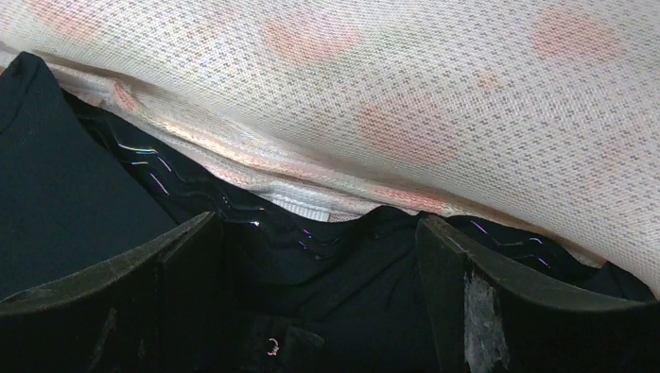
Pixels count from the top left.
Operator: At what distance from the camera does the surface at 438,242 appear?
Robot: 11.9 centimeters
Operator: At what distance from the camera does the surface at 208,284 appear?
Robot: 13.5 centimeters
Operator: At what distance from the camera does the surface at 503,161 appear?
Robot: 11.5 centimeters
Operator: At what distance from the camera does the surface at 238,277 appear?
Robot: 14.0 centimeters
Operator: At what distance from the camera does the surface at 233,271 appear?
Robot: 14.1 centimeters
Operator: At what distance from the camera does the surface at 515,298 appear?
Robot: 7.2 centimeters
